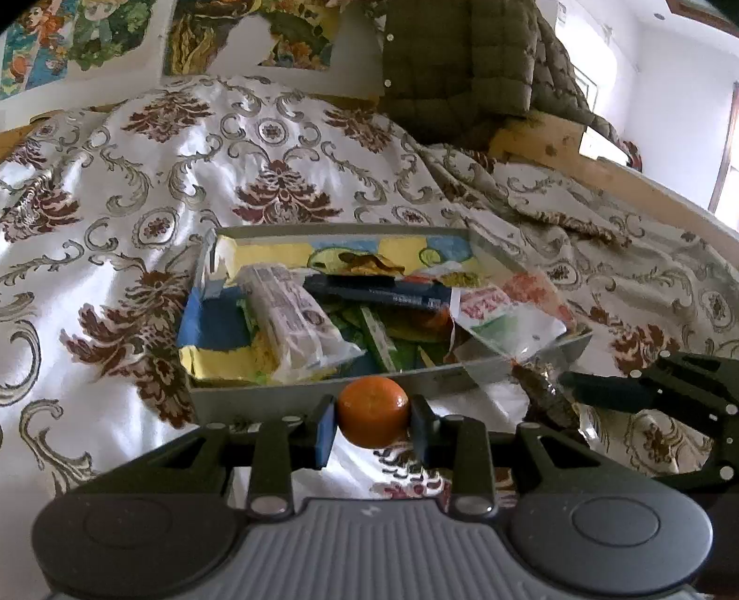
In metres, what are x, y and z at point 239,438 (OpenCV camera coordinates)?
(-0.038, 0.039, 0.090)

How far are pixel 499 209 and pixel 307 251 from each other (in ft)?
1.343

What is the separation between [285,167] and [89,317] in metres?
0.406

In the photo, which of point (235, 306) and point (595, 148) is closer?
point (235, 306)

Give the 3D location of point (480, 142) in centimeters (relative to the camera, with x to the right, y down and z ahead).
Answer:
(27.2, -39.3, 77.1)

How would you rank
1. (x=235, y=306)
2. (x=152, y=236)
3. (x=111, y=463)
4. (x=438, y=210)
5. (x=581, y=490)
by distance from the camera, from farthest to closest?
(x=438, y=210) → (x=152, y=236) → (x=235, y=306) → (x=111, y=463) → (x=581, y=490)

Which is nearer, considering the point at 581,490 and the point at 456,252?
the point at 581,490

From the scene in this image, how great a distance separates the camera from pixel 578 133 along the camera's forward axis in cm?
59.9

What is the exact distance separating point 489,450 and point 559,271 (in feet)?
1.423

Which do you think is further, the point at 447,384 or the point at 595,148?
the point at 595,148

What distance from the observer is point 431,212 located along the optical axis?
565 mm

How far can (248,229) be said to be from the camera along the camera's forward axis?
381 millimetres

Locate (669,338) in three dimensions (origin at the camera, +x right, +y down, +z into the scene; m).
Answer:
(0.419, 0.046, 0.347)

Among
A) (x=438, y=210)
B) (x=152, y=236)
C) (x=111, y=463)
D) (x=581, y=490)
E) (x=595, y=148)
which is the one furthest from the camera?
(x=595, y=148)

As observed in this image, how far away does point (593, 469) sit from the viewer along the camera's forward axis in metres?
0.060

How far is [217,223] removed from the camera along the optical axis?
1.375ft

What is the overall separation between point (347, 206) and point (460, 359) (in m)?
0.366

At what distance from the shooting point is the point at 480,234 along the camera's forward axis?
0.468 meters

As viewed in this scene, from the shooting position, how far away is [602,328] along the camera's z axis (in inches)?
13.75

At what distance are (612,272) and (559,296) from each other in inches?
8.11

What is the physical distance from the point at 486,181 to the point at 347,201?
285 mm

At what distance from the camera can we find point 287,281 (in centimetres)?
27.3

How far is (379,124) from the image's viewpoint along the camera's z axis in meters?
0.842
